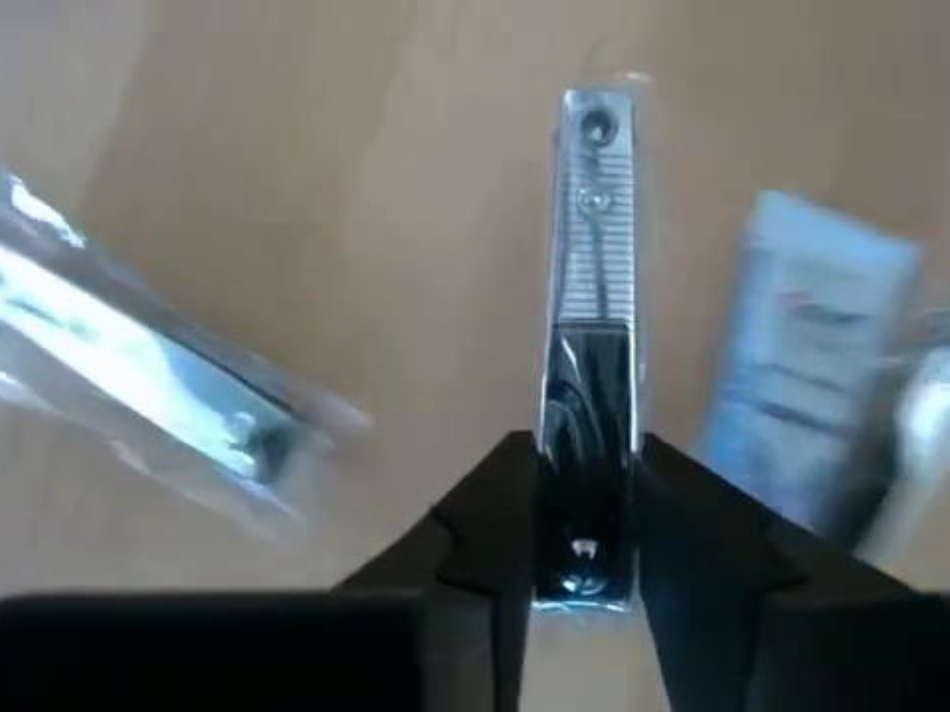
The width of the wrapped nail clipper is 14 millimetres.
The z-distance from the camera to the wrapped nail clipper is 104 millimetres.
A ruler laid along the wrapped nail clipper would read about 83 millimetres.
